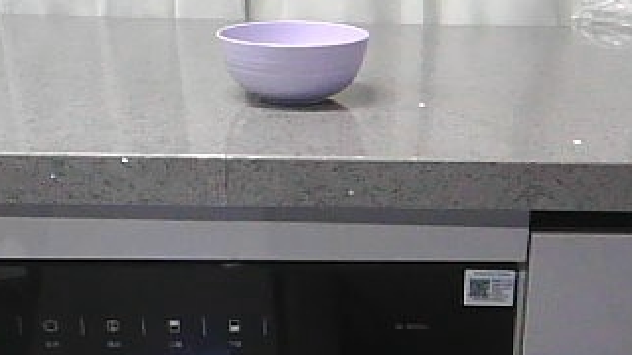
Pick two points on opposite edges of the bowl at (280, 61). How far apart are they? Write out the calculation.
True size ≈ 11.5 cm
Opposite edges: (226, 61), (362, 61)
Size in pixels = 362 - 226 = 136 px
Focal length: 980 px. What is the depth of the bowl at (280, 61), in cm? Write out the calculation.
Depth = focal length · true size / size in pixels = 980 · 11.5 / 136 = 82.9 cm
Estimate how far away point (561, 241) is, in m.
0.743
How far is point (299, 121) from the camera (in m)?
0.794
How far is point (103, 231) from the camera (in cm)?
73.3
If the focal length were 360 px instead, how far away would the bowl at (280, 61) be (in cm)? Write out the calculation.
Depth = focal length · true size / size in pixels = 360 · 11.5 / 136 = 30.4 cm
